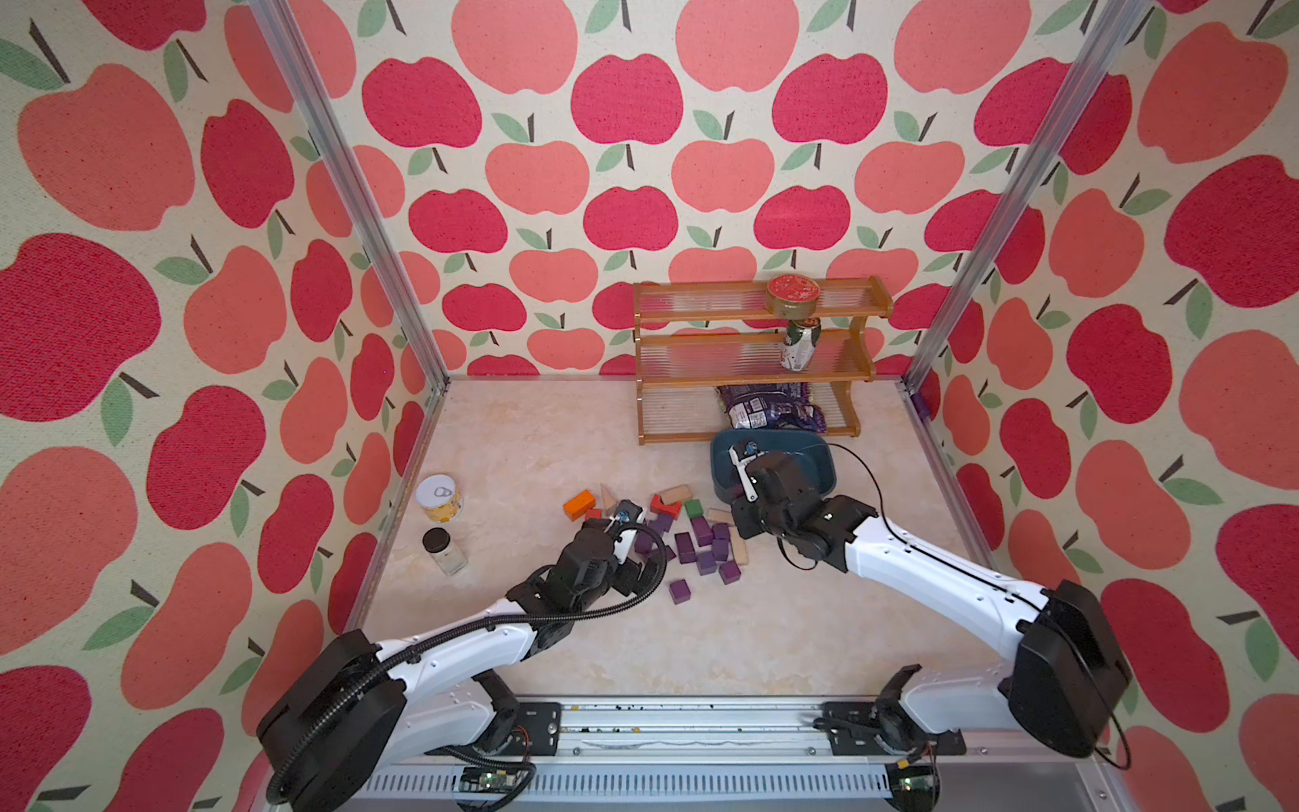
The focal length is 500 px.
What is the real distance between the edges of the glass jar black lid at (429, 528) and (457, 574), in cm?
10.4
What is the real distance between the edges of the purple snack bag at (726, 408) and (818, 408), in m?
0.20
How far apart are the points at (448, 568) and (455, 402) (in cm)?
44.6
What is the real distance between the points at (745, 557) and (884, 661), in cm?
27.6
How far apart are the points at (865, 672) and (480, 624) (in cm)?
63.2
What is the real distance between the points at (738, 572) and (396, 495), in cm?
74.5
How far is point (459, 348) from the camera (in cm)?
120.2
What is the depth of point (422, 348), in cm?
117.9
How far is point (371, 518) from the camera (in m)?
0.98
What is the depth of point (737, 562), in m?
0.92
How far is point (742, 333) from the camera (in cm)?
117.4
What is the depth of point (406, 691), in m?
0.45
